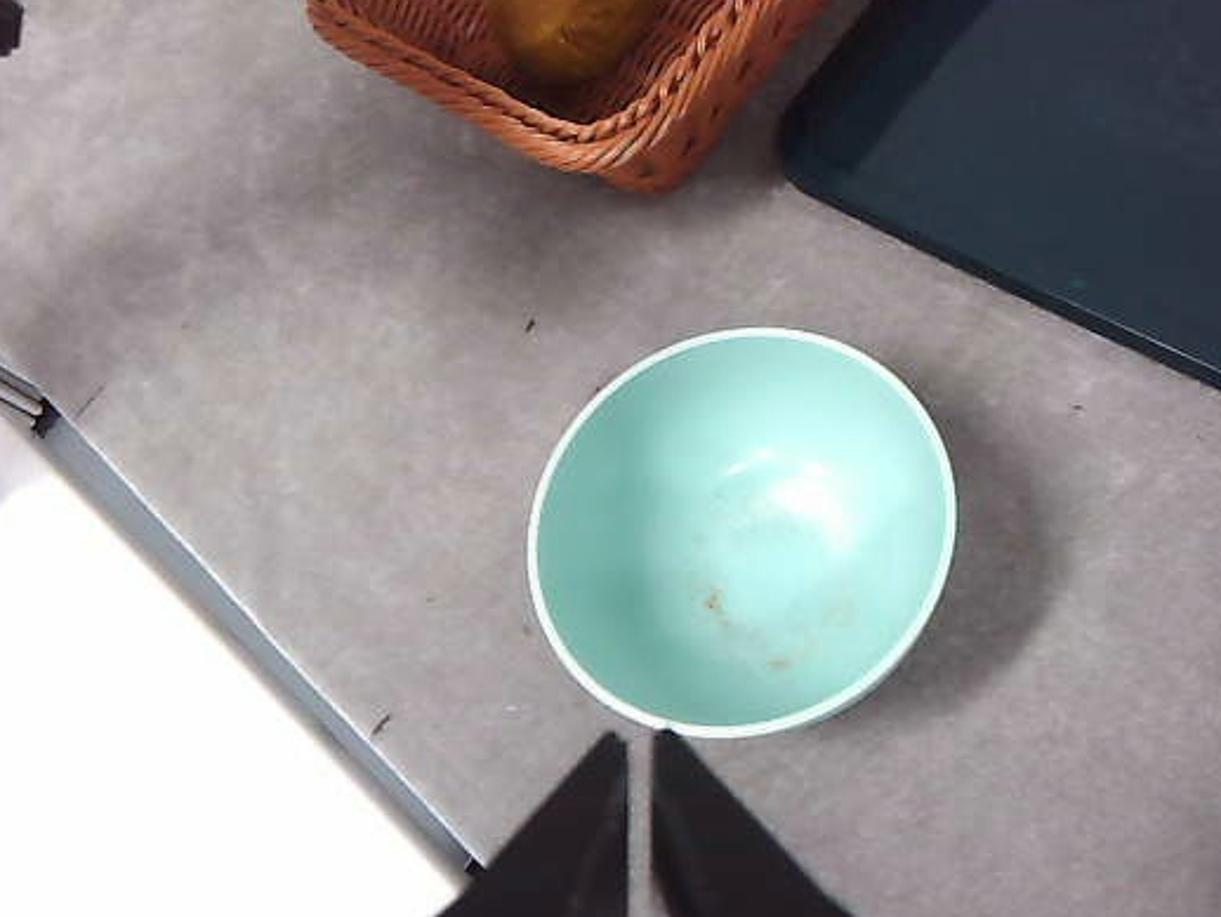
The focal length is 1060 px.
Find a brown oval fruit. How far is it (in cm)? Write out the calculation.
Pixel: (576, 1)
Opposite edges: (491, 16), (651, 16)
Apparent span = 651 - 491 = 160 px
True span ≈ 6.2 cm
Distance = focal length × true span / apparent span = 1060 × 6.2 / 160 = 41.1 cm
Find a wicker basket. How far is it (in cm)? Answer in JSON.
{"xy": [663, 90], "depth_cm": 34.9}
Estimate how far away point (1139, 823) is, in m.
0.28
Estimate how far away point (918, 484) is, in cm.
29.8
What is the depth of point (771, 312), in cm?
37.8
